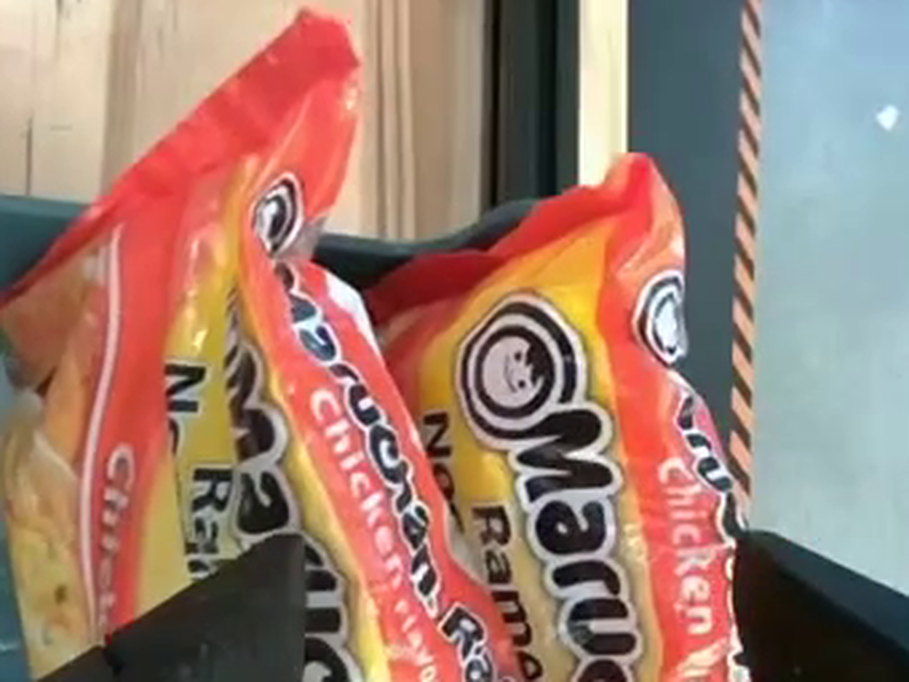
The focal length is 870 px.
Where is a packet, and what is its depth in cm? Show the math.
Location: (530, 327)
Opposite edges: (493, 593), (739, 511)
Apparent span = sqrt((739 - 493)^2 + (593 - 511)^2) = 259 px
True span: about 3.9 cm
Distance = focal length * true span / apparent span = 870 * 3.9 / 259 = 13.1 cm
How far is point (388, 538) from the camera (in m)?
0.12
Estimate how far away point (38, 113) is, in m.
0.20
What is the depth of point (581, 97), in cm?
23.3
